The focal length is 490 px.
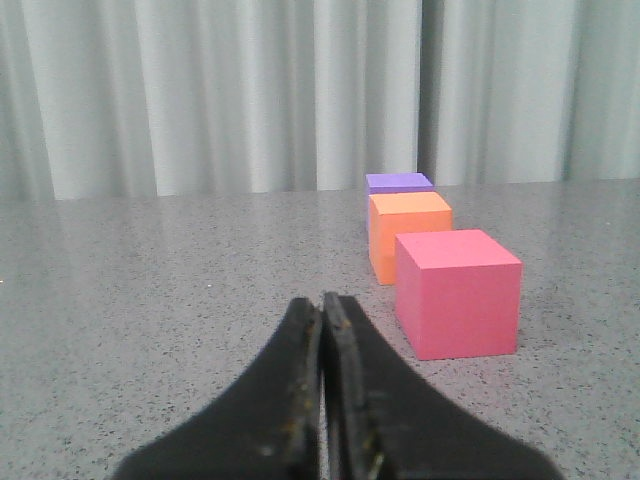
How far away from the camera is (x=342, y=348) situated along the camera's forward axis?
0.088 m

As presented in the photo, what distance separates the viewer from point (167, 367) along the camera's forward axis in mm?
298

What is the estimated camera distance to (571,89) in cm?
70.1

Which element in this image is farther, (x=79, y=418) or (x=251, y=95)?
(x=251, y=95)

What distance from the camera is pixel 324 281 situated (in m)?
0.410

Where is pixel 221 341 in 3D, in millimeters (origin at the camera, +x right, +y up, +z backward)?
(-66, -82, -325)

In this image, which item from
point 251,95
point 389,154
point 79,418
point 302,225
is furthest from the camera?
point 389,154

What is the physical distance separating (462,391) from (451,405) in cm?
21.7

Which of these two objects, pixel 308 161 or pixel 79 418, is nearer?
pixel 79 418

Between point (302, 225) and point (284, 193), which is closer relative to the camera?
point (302, 225)

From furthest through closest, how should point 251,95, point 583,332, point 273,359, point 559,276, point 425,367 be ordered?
point 251,95, point 559,276, point 583,332, point 425,367, point 273,359

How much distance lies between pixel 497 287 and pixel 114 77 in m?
0.613

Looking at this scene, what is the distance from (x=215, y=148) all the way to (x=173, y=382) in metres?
0.490

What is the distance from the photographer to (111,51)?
2.243 feet

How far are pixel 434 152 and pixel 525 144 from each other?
133 millimetres

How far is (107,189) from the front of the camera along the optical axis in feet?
2.390

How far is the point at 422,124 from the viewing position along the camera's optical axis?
0.725m

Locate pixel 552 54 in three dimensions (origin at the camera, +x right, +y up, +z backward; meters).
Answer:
(0.317, 0.223, -0.677)

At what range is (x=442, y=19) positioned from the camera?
668 millimetres

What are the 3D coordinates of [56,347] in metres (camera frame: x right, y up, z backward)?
(-0.174, -0.085, -0.325)

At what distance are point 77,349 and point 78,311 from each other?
60 millimetres

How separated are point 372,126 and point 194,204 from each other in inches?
10.96

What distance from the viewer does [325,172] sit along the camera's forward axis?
71.2 cm
